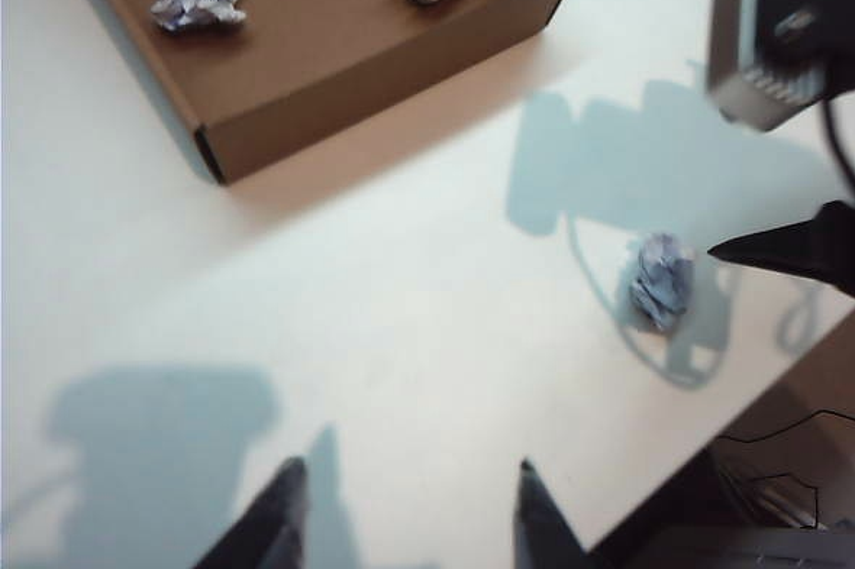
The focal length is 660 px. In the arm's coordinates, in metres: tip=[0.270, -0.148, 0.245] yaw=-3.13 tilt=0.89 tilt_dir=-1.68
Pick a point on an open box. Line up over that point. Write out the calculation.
Open box: at (364, 91)
Going straight down, the gripper lands at: (380, 481)
Gap right in the image ~ -0.021 m
Gap up in the image ~ 0.175 m
Image right, in the arm's axes = (cos(yaw), sin(yaw)) = (cos(-3.13), sin(-3.13)) = (-1.000, -0.012)
Image up, in the arm's axes = (-sin(yaw), cos(yaw)) = (0.012, -1.000)
Move = gap right * image right + gap up * image up = -0.021 * (-1.000, -0.012) + 0.175 * (0.012, -1.000) = (0.023, -0.175) m
New position = tip + move = (0.270, -0.148) + (0.023, -0.175) = (0.293, -0.323) m
Distance to move = sqrt(0.023**2 + (-0.175)**2) = 0.177 m
Lined up before moving (within 0.02 m)? 0.177 >= 0.02, so no
